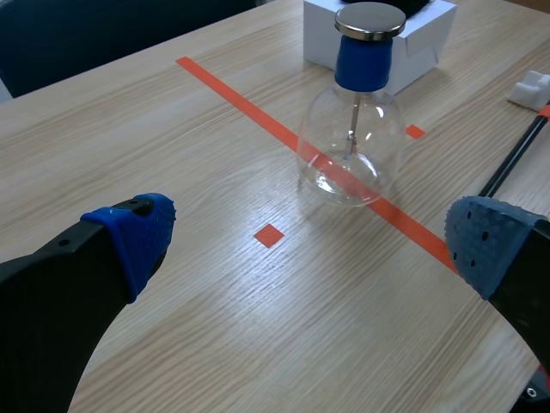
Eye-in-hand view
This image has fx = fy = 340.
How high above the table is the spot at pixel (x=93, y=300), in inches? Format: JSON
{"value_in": 6.8}
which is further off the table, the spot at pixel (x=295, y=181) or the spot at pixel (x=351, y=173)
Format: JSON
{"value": "spot at pixel (x=351, y=173)"}
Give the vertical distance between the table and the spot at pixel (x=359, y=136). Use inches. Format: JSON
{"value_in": 3.1}
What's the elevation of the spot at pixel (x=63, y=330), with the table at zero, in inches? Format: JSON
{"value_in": 7.0}
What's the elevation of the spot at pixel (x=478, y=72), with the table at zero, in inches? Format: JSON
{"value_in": 0.0}
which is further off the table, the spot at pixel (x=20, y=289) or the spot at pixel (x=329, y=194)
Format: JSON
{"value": "spot at pixel (x=20, y=289)"}
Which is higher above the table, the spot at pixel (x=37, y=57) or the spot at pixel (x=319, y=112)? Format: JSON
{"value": "spot at pixel (x=319, y=112)"}
